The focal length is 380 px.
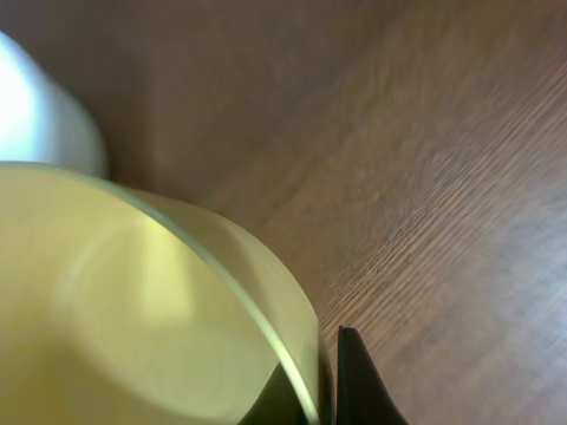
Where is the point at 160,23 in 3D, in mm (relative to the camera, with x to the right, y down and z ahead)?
(-61, -94, 195)

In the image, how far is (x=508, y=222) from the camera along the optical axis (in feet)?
0.504

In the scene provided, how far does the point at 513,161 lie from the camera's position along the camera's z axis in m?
0.155

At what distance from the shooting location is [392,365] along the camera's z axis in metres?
0.160

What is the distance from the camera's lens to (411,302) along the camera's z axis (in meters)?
0.160

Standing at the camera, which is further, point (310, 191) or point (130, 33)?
point (130, 33)

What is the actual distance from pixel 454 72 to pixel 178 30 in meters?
0.133

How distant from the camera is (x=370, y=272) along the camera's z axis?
6.48 inches

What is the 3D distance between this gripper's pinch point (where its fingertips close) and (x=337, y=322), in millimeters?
74

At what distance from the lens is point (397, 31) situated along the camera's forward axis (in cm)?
16.9

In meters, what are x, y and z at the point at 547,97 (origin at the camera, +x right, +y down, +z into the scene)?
(0.113, -0.049, 0.153)

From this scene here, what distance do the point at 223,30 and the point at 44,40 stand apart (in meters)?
0.098

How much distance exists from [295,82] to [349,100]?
0.087ft

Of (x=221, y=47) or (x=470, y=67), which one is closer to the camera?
(x=470, y=67)

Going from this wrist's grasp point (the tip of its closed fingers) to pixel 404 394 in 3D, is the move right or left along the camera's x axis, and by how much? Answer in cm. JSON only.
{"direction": "right", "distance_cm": 4.3}

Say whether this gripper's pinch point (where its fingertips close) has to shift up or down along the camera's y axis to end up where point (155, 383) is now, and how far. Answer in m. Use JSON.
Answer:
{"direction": "down", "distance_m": 0.025}

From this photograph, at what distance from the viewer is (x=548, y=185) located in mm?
151

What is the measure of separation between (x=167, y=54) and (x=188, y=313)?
12.9 cm

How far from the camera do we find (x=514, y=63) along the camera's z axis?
6.19 inches

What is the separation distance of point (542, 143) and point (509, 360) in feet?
0.303

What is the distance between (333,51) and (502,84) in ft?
0.250

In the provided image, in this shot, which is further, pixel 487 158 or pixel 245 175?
pixel 245 175

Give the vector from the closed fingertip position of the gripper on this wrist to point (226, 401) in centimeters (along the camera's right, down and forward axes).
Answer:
(-2.7, 3.0, 3.8)

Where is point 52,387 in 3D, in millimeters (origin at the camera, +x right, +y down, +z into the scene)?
(-75, 58, 132)

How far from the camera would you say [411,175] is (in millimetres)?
163
